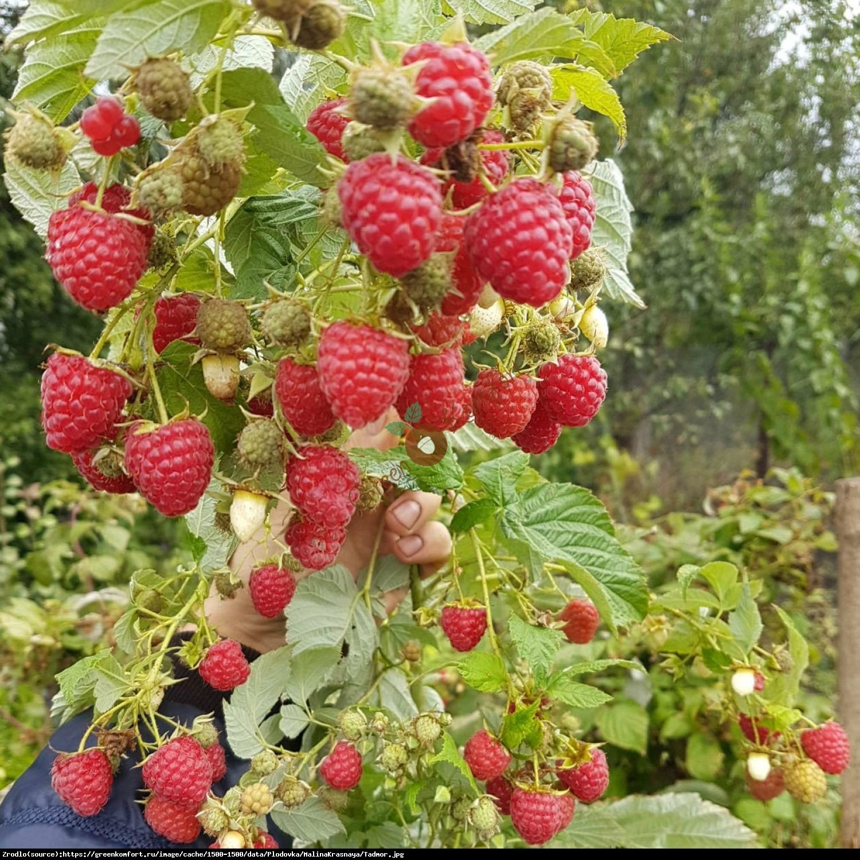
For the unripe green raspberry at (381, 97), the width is 0.5 inches.
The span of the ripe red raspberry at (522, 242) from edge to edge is 0.9 inches.
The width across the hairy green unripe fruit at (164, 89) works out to 0.5 inches.
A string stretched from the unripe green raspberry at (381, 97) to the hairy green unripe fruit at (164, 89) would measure 2.1 inches.
